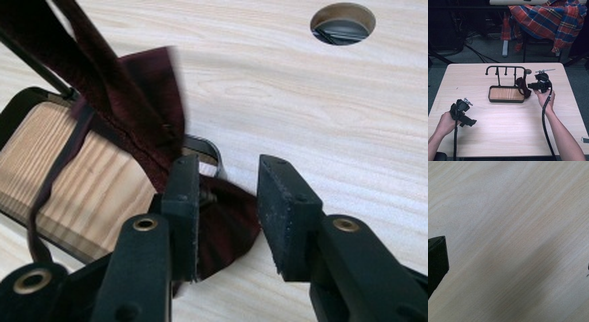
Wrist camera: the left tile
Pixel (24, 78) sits 29.9 cm from the camera.
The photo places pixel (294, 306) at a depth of 16.3 cm.
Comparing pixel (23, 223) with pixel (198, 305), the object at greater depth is pixel (23, 223).
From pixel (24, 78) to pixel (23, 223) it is 16.9 cm.
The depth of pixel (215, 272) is 17.4 cm.
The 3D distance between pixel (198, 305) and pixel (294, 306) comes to 5.5 cm.
